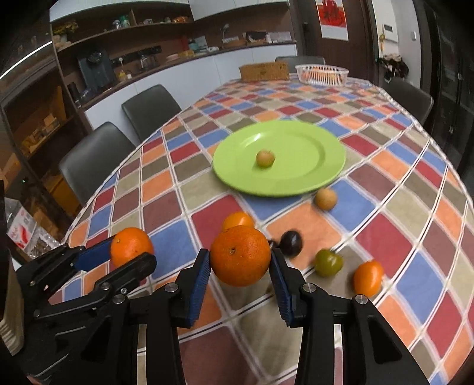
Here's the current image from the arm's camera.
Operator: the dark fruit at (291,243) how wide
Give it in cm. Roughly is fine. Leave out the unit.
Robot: 2
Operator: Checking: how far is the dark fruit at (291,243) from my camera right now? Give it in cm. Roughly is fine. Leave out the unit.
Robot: 16
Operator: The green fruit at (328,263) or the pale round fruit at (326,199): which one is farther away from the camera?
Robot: pale round fruit
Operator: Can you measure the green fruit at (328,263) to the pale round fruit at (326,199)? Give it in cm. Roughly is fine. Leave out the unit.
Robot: 8
